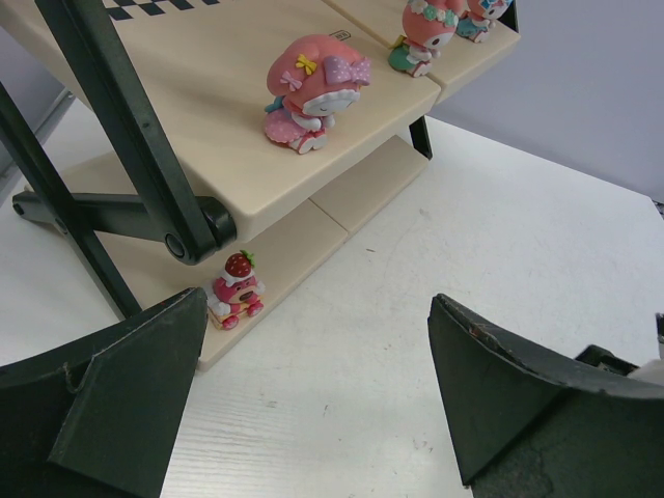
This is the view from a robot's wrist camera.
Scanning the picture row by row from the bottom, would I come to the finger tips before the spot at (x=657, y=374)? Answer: No.
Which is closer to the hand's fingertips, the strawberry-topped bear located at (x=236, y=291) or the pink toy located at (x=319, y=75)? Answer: The pink toy.
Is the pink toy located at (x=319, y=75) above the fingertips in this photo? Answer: Yes.
